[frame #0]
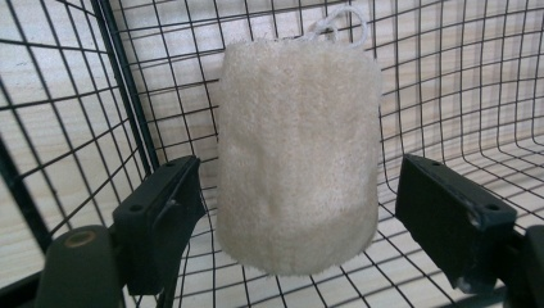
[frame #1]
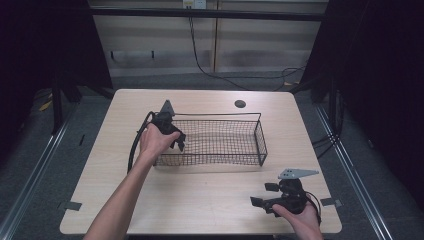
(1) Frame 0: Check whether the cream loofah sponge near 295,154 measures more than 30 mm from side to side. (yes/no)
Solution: yes
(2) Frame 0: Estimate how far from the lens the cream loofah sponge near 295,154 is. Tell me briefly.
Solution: Approximately 87 mm.
